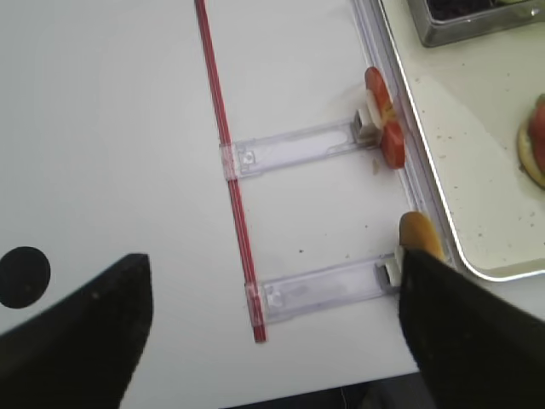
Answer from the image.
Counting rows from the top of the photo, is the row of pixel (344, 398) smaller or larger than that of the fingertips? larger
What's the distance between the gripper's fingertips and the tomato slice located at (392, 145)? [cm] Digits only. 25.8
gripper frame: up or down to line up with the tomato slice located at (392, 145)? down
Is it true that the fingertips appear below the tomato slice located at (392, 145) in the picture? yes
